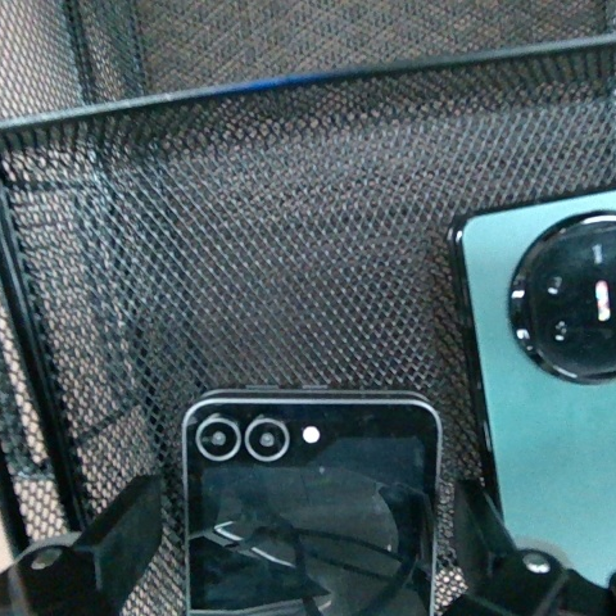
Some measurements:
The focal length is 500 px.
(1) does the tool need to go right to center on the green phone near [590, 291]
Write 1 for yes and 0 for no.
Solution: 1
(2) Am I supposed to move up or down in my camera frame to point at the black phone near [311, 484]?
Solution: up
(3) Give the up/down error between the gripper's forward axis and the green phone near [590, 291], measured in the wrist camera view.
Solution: up by 2.7 inches
